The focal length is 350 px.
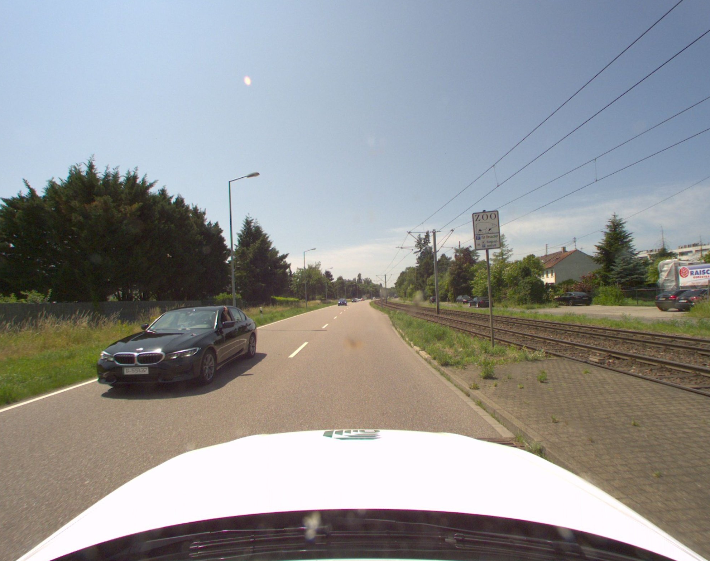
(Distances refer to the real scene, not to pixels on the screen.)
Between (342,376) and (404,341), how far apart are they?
573 centimetres

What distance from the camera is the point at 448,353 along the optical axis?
331 inches

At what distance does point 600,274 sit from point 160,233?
42.8m

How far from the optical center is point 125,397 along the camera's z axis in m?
5.57

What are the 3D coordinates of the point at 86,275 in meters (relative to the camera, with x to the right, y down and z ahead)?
(-16.36, -0.28, 20.77)

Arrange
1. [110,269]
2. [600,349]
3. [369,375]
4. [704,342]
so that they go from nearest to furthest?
[369,375] → [600,349] → [704,342] → [110,269]

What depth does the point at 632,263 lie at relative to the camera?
35.8 meters

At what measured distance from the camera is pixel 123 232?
842 inches

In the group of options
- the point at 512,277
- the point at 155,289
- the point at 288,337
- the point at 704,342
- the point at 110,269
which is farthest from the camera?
the point at 512,277

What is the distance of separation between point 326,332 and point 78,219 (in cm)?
1685

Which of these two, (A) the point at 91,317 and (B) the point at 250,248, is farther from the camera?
(B) the point at 250,248

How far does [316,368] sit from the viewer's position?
7.70 metres

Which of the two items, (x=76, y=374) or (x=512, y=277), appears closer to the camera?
(x=76, y=374)

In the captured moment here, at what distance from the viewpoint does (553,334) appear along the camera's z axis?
13.4m

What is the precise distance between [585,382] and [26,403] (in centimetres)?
884

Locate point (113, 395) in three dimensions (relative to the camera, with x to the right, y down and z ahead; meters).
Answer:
(-4.14, 1.95, 5.75)

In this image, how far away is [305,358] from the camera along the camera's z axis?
29.7ft

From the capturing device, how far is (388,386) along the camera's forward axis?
6020 millimetres

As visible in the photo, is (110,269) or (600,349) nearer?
(600,349)

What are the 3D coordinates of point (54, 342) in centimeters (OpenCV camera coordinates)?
(-961, 197, 1077)

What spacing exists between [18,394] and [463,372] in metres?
7.84

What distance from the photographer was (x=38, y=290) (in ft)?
70.9

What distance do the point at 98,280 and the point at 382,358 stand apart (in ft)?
70.6
